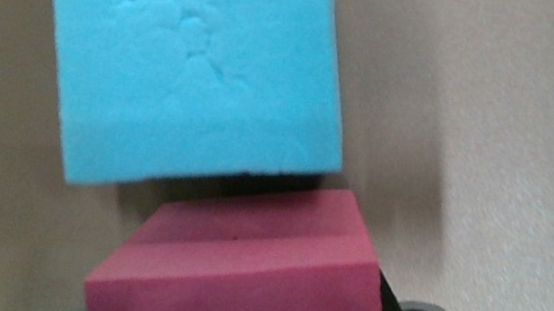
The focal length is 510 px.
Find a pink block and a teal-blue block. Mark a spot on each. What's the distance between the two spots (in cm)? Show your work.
Pink block: at (243, 295), depth ≈ 9.7 cm
Teal-blue block: at (196, 20), depth ≈ 10.8 cm
Gap across the image ≈ 5.5 cm
Depth gap = 10.8 − 9.7 = 1.1 cm
Total distance = √(gap across the image² + depth gap²) = √(5.5² + 1.1²) = 5.6 cm
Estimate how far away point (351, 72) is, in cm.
16.0
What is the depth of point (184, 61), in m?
0.108
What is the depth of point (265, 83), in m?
0.106
